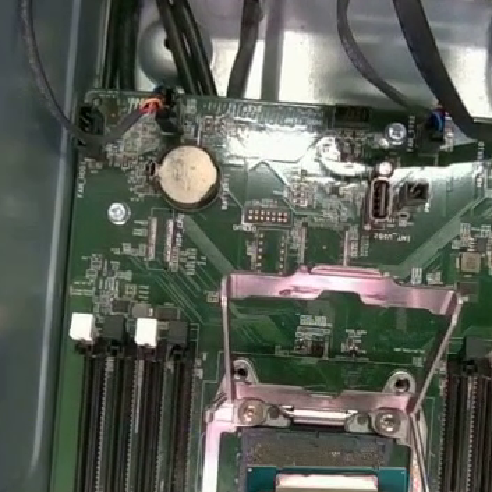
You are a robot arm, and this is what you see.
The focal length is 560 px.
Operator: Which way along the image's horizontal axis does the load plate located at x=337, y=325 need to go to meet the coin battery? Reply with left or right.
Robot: Left
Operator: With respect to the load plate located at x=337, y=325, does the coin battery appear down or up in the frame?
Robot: Up
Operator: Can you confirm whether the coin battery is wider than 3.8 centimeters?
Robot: No
